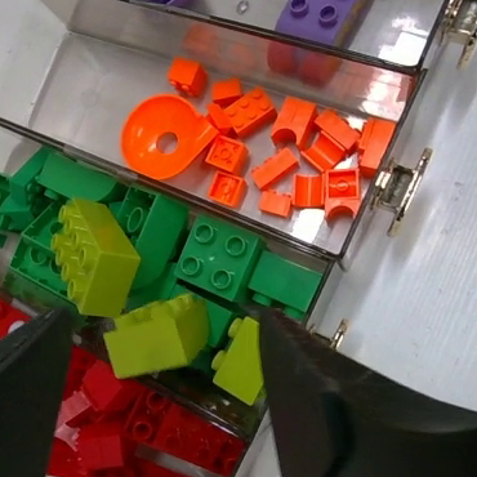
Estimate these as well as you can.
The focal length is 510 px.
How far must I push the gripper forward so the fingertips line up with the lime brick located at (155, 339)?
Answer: 0.025m
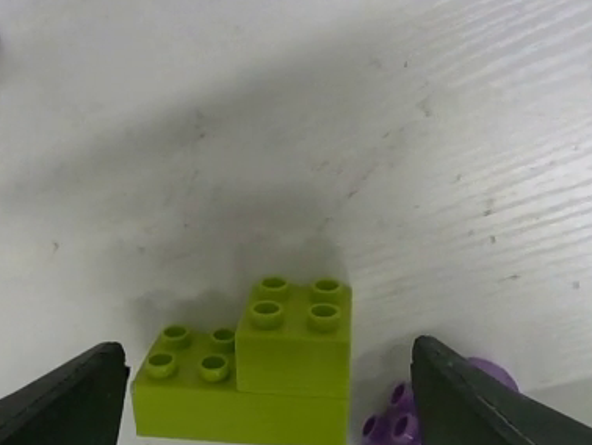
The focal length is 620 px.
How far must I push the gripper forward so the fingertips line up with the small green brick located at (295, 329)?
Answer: 0.016m
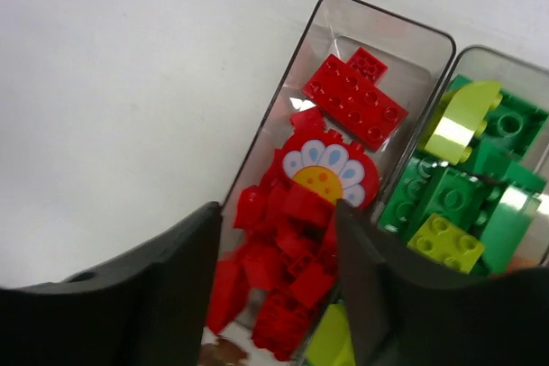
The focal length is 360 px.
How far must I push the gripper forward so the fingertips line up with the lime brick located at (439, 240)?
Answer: 0.008m
